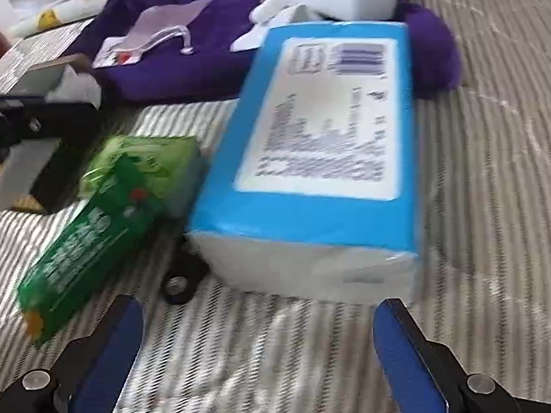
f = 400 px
Prompt: If the green sachet at <122, 210> were dragged vertically to the bottom of the photo, would the bottom-right quarter contain it?
Response: no

Prompt: If I want a cropped picture showing the blue tissue pack without the green sachet at <122, 210>, should I cut from the right or left side?
Response: left

